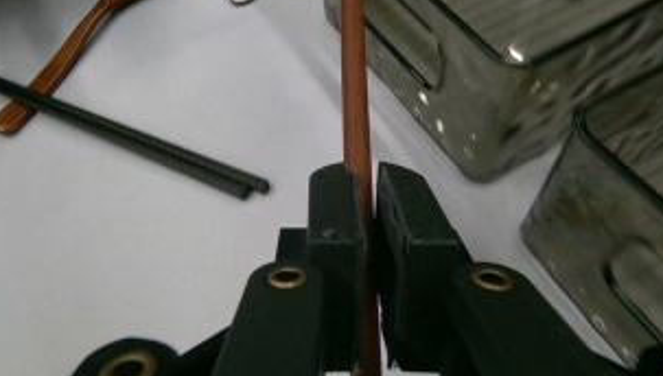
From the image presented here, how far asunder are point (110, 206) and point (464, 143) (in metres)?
0.17

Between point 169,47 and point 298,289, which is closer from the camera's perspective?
point 298,289

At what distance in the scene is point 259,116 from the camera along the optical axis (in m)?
0.25

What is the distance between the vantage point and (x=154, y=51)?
0.950 feet

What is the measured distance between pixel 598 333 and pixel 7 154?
300 mm

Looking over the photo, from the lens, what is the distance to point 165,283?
20.9 cm

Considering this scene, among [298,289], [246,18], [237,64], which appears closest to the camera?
[298,289]

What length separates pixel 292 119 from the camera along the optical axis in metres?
0.25

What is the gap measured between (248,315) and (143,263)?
0.17 metres

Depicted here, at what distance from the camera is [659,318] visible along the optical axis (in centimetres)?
14.8

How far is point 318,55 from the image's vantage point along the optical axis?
0.27 meters

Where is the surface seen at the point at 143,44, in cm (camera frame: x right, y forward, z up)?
(-12.0, 29.4, 9.1)

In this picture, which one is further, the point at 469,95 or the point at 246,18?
the point at 246,18

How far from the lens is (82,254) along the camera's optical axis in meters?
0.22

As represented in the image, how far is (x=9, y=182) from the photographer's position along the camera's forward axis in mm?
247

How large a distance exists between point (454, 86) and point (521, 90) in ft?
0.11

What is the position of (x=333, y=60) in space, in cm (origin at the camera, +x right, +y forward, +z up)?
(0.1, 26.8, 7.3)
